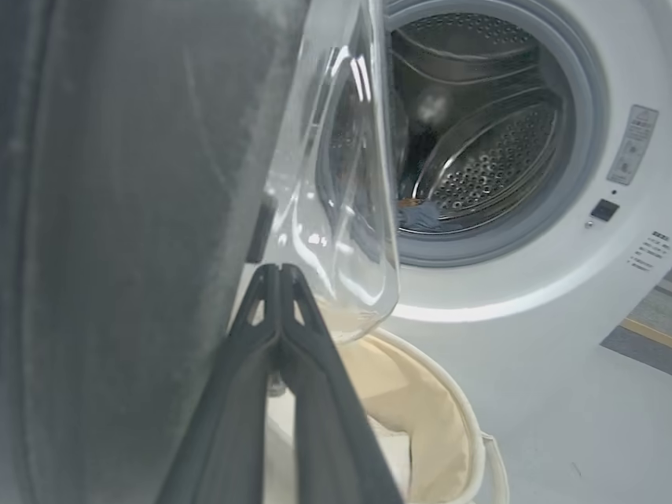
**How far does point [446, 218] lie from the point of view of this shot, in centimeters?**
60.8

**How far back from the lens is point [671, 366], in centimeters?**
121.2

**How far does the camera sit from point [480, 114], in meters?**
0.740

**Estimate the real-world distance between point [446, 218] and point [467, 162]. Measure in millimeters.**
235

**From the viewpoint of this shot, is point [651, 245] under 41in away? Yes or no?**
yes

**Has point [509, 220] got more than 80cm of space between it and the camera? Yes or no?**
no

